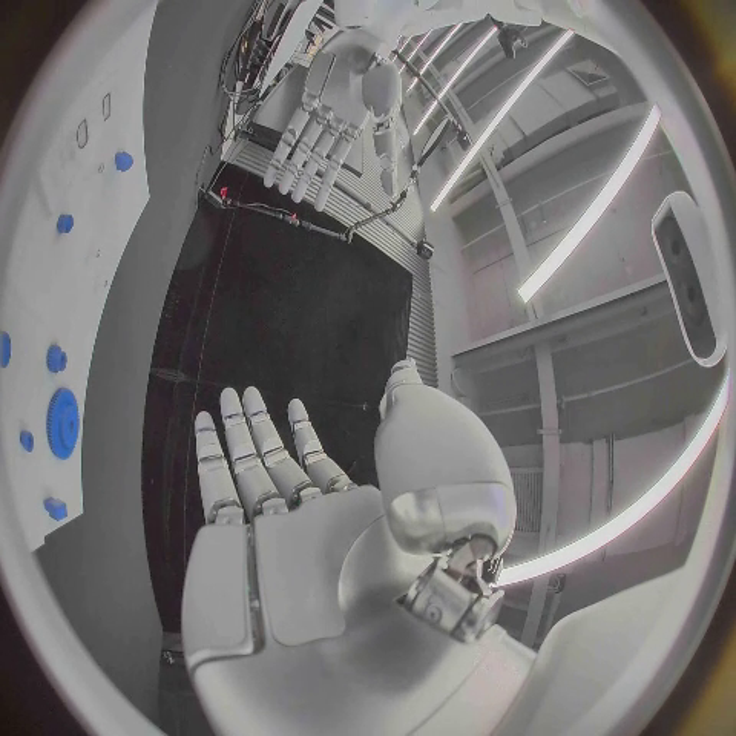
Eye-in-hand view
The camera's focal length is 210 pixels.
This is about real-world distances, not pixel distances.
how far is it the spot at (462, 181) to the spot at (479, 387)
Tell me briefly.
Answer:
Estimated: 270.6 cm.
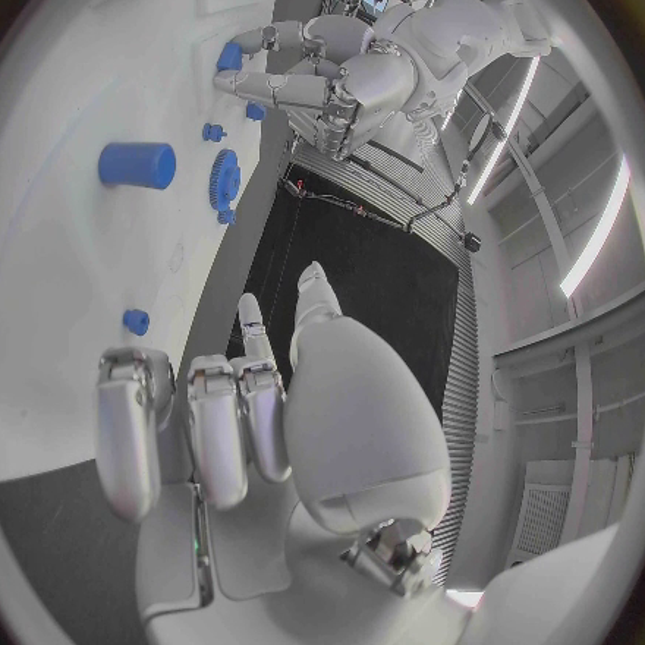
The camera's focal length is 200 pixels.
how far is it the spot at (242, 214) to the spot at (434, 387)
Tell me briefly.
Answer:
Estimated: 129.9 cm.
